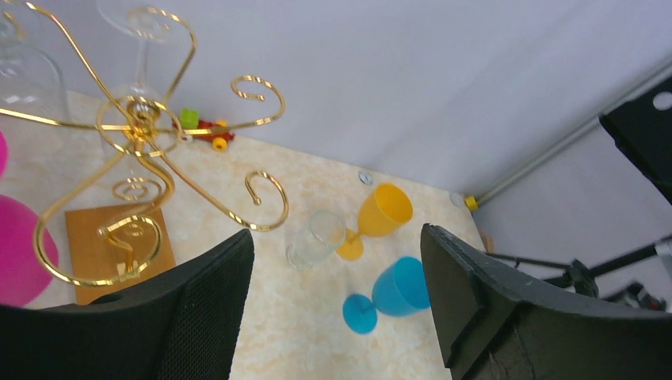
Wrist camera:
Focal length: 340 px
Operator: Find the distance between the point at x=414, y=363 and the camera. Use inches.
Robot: about 25.0 in
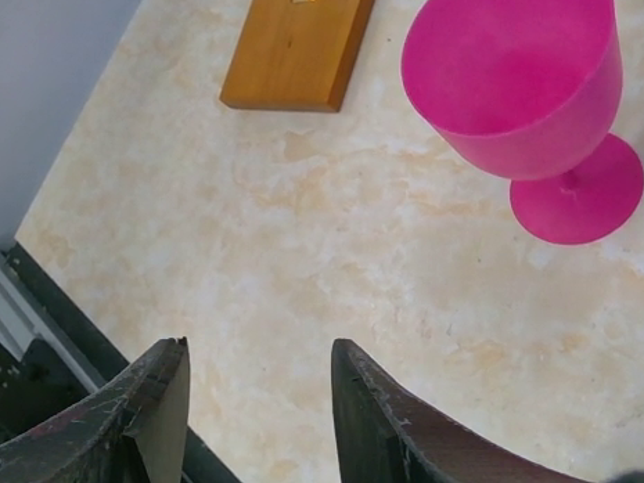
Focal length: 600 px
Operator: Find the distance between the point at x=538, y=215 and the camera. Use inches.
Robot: about 15.1 in
